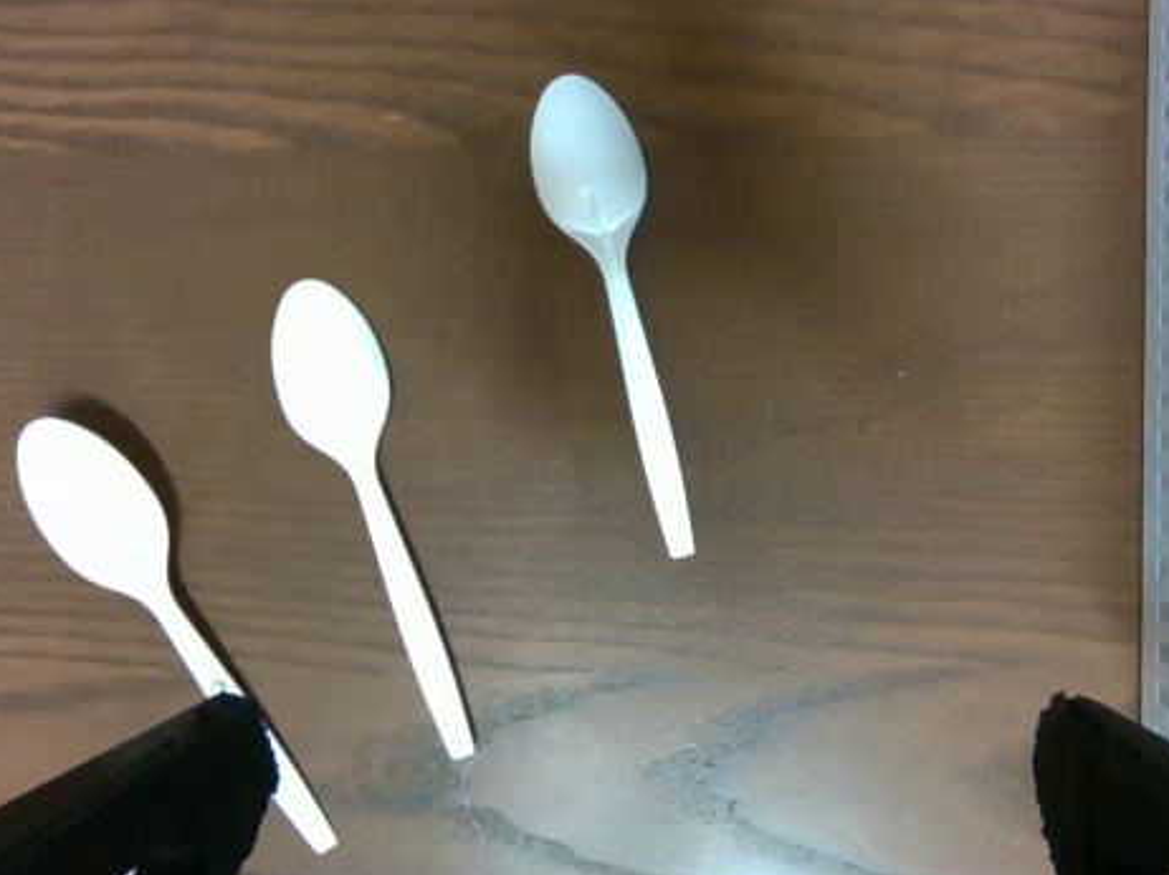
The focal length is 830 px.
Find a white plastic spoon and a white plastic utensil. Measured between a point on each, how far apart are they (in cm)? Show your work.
White plastic spoon: at (87, 491), depth ≈ 26.8 cm
White plastic utensil: at (580, 142), depth ≈ 27.8 cm
Difference across the image ≈ 20.0 cm
Depth difference = 27.8 - 26.8 = 1.0 cm
Total distance = sqrt(difference across the image^2 + depth difference^2) = sqrt(20.0^2 + 1.0^2) = 20.0 cm
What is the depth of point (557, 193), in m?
0.277
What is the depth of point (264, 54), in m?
0.283
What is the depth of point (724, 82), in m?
0.280
